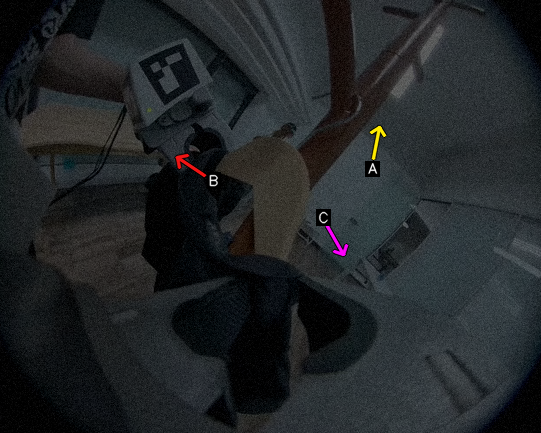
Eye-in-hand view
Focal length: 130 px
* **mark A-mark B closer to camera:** Mark B
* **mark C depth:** 2.64 metres
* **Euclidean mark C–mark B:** 3.16 metres
